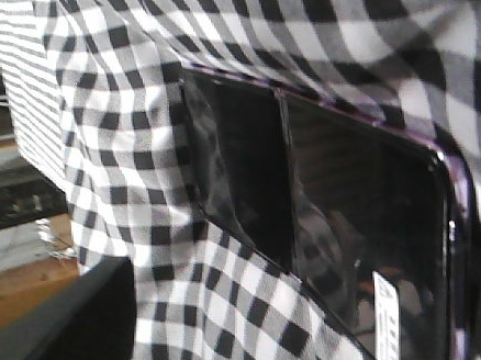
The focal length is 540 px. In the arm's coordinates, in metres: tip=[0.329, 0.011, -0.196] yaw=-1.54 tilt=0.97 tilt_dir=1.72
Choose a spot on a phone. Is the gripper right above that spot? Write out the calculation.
Phone: pixel (354, 240)
Where the gripper would land: (402, 254)
Gap right in the image ≈ -0.021 m
Gap up in the image ≈ -0.010 m, after correcting for the viewing angle (in raw pixels, the point is above the landing spot)
Image right, in the arm's axes = (cos(yaw), sin(yaw)) = (cos(-1.54), sin(-1.54)) = (0.031, -1.000)
Image up, in the arm's axes = (-sin(yaw), cos(yaw)) = (1.000, 0.031)
Move = gap right × image right + gap up × image up = -0.021 × (0.031, -1.000) + (-0.010) × (1.000, 0.031) = (-0.011, 0.021) m
Goal = tip + move = (0.329, 0.011) + (-0.011, 0.021) = (0.318, 0.032) m
Distance to move = √((-0.011)² + 0.021²) = 0.024 m
Lined up (within 0.02 m)? 0.024 ≥ 0.02, so no
